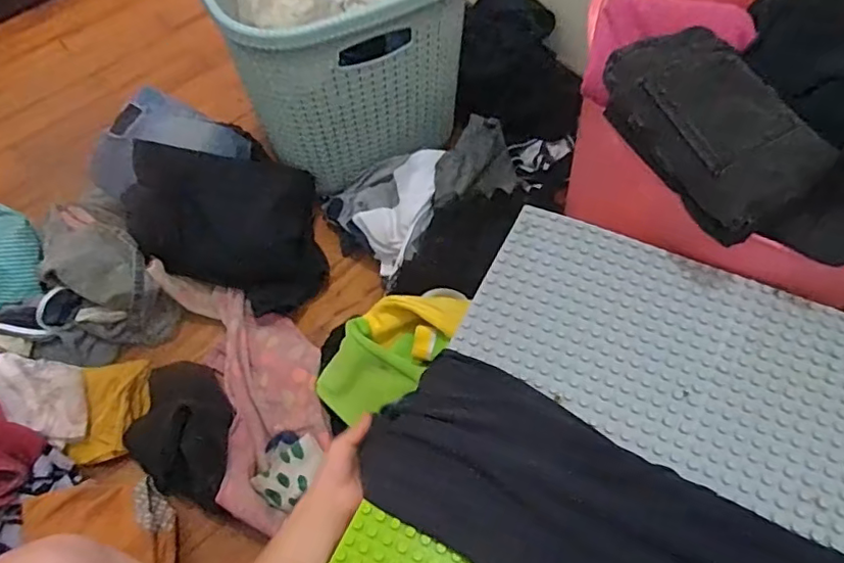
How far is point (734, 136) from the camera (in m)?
0.548
